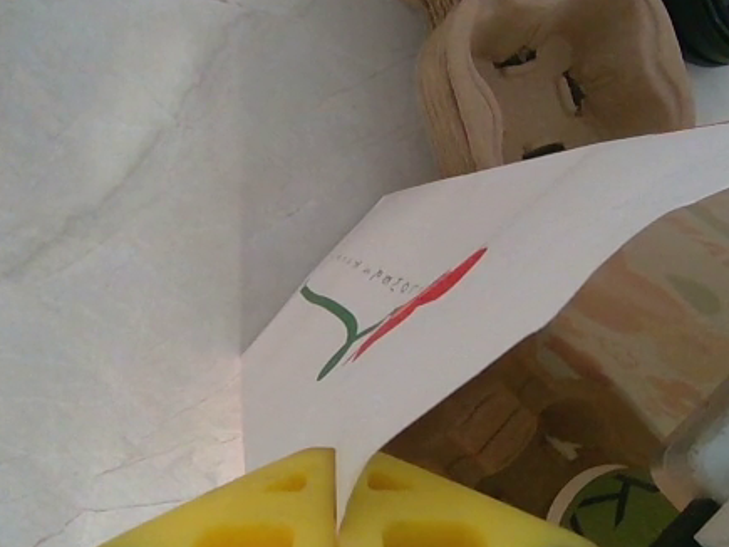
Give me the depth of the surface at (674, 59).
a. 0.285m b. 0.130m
a.
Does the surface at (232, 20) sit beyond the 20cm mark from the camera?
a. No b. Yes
b.
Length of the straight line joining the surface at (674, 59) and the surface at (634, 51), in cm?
1.7cm.
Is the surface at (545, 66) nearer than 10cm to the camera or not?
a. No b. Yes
a.
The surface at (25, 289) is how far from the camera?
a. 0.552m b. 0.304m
b.
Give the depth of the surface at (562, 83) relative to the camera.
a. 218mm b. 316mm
b.
